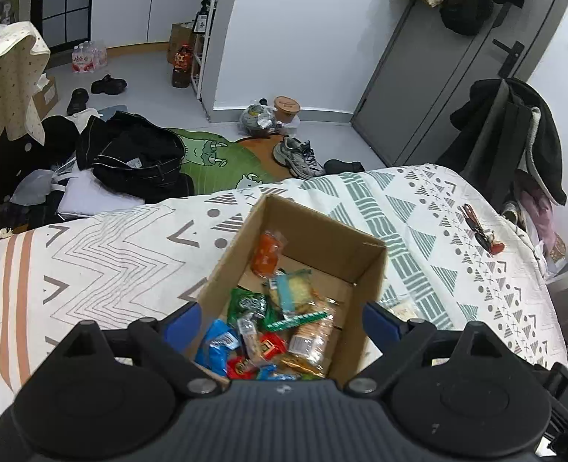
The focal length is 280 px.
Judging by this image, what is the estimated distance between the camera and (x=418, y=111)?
121.0 cm

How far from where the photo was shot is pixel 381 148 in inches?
58.92

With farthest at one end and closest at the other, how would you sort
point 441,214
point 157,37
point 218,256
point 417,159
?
point 157,37
point 417,159
point 441,214
point 218,256

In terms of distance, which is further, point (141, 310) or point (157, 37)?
point (157, 37)

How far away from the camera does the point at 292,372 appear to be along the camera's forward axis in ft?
0.840

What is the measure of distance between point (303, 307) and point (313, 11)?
1268 mm

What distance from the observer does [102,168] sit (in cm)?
67.2

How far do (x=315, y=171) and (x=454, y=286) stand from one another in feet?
2.601

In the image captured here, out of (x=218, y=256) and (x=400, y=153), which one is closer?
(x=218, y=256)

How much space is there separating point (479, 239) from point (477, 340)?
0.588 metres

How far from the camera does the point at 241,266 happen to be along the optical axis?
31.5 cm

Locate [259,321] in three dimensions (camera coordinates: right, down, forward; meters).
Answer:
(-0.026, 0.096, 0.282)

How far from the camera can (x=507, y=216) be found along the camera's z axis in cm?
64.5

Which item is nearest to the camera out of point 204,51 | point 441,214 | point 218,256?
point 218,256

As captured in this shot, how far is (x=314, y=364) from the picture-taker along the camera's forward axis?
257 millimetres

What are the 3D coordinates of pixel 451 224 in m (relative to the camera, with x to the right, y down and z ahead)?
(0.365, -0.016, 0.519)

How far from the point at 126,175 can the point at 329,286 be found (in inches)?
26.31

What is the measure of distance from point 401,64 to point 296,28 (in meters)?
0.621

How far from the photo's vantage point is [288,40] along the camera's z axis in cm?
104.8

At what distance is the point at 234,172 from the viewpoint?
1.069 meters

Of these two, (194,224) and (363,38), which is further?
(363,38)

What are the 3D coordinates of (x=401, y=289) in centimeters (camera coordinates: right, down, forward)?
(18.2, 8.9, 38.9)

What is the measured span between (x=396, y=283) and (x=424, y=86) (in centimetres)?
123.1
